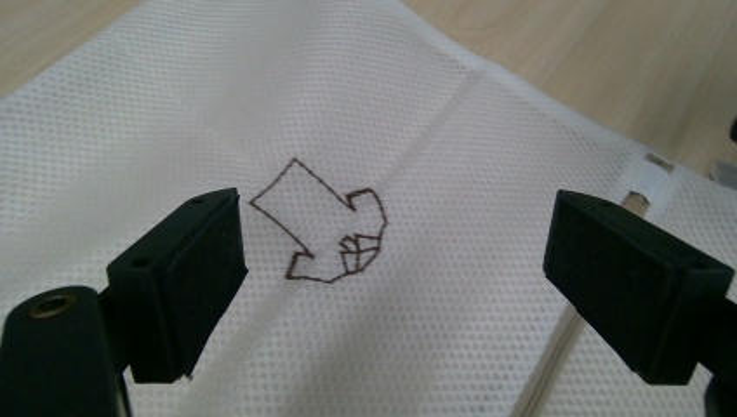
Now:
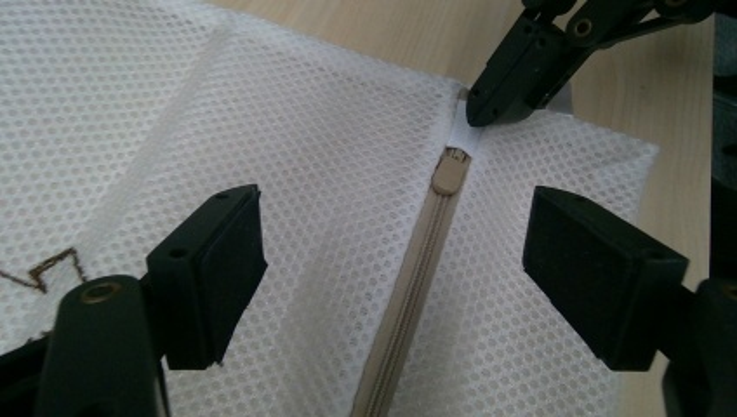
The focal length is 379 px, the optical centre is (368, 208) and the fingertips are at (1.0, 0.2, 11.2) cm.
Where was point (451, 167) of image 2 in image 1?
[634, 206]
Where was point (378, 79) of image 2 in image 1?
[585, 131]
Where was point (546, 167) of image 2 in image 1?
[709, 225]
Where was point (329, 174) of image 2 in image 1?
[537, 202]
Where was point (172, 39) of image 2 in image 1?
[441, 71]
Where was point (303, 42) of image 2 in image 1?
[532, 92]
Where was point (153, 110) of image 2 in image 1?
[416, 127]
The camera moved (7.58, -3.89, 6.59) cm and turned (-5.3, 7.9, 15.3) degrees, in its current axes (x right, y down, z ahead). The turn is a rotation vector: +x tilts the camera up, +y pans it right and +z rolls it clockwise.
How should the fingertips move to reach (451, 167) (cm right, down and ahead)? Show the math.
Same point in image 1: (634, 206)
Lens distortion: small
Corrected for the turn = (634, 206) rotated by (5.3, -7.9, -15.3) degrees = (552, 114)
Shift in x = 552 - 451 = 101 px
Pixels from centre = 552 - 368 = 184 px
Depth = (focal length * move right - pixels from centre * move ahead) / shift = (379 * 7.58 - 184 * 6.59) / 101 = (2872.82 - 1212.56) / 101 = 1660.26 / 101 = 16.4 cm
Right of the camera = (x - centre x) * depth / focal length = (451 - 368) * 16.4 / 379 = 3.6 cm
Down from the camera = (y - centre y) * depth / focal length = (167 - 208) * 16.4 / 379 = -1.8 cm
From the fingertips = (right, down, depth) - fingertips = (3.6, -1.8, 16.4) - (1.0, 0.2, 11.2) = (2.6, -2.0, 5.2) cm
Between the fingers? no
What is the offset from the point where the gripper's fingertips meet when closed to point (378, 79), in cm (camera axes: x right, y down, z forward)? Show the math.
Same point in image 1: (585, 131)
Lens distortion: small
Corrected for the turn = (585, 131) rotated by (5.3, -7.9, -15.3) degrees = (495, 53)
Shift in x = 495 - 378 = 117 px
Pixels from centre = 495 - 368 = 127 px
Depth = (focal length * move right - pixels from centre * move ahead) / shift = (379 * 7.58 - 127 * 6.59) / 117 = (2872.82 - 836.93) / 117 = 2035.89 / 117 = 17.4 cm
Right of the camera = (x - centre x) * depth / focal length = (378 - 368) * 17.4 / 379 = 0.5 cm
Down from the camera = (y - centre y) * depth / focal length = (79 - 208) * 17.4 / 379 = -5.9 cm
From the fingertips = (right, down, depth) - fingertips = (0.5, -5.9, 17.4) - (1.0, 0.2, 11.2) = (-0.5, -6.1, 6.2) cm
Between the fingers? no
